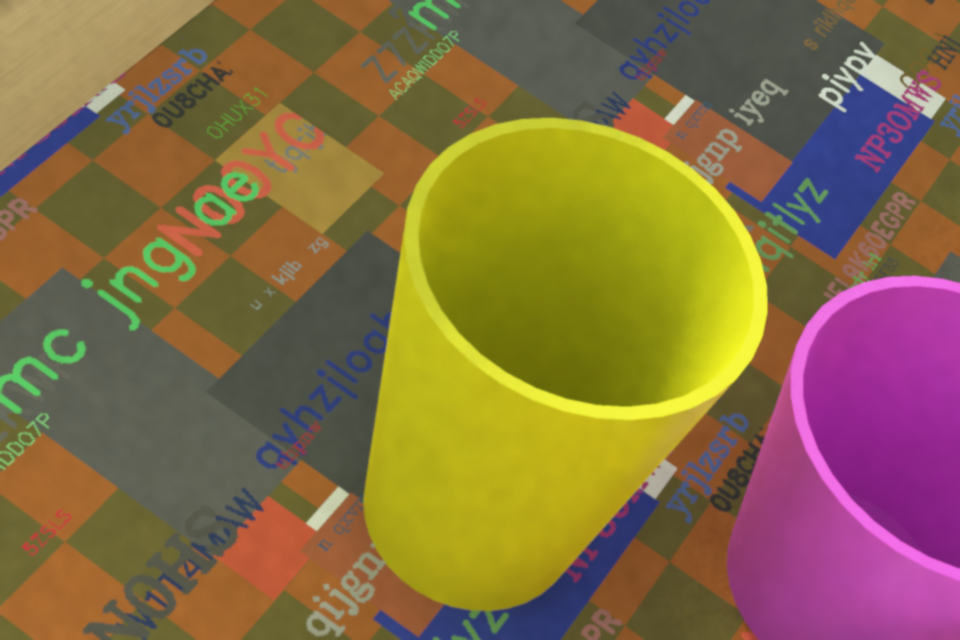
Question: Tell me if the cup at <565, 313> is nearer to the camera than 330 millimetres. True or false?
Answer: False

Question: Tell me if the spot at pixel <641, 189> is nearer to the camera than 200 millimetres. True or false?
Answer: False

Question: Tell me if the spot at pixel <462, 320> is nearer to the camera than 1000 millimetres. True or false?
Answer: True

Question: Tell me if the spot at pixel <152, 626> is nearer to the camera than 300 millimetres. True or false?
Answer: False

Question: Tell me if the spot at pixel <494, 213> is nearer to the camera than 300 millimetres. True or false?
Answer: False

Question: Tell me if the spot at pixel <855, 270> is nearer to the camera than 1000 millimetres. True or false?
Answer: True

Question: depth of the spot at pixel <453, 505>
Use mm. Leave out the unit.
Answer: 427

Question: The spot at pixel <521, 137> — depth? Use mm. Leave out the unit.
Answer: 423

